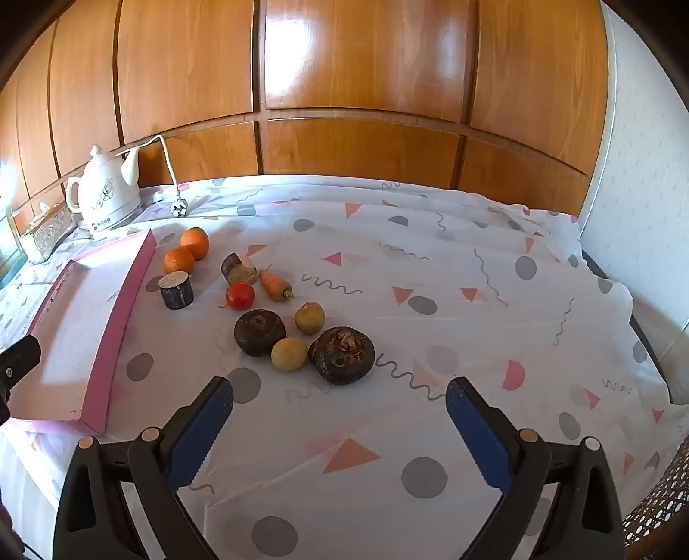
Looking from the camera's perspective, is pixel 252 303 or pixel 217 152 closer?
pixel 252 303

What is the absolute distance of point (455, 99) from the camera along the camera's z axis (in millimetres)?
339

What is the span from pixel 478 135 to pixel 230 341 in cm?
52.9

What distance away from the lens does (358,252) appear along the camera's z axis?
1.062 feet

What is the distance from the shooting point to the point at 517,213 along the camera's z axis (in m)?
0.41

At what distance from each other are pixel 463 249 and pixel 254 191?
368 millimetres

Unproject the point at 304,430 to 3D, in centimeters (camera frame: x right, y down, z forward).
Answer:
(-2.3, 8.7, 16.0)

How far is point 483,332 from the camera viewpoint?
0.23 metres

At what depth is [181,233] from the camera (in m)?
0.34

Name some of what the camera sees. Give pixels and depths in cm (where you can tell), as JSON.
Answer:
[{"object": "white kettle", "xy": [108, 191]}, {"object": "shallow pink-rimmed tray", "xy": [138, 275], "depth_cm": 25.3}, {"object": "red tomato", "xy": [240, 295], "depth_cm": 23.1}, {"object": "small carrot", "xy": [276, 285], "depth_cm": 24.7}]

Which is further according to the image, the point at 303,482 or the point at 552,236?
the point at 552,236

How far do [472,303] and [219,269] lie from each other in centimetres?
28.7

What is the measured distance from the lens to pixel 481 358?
20.7 centimetres

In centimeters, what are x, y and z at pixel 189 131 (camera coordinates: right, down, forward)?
(-30.8, -34.8, 40.2)

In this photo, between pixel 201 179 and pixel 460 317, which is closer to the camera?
pixel 460 317

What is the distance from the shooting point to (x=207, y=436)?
0.261ft

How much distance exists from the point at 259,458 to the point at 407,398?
0.368 feet

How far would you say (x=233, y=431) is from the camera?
15.4 cm
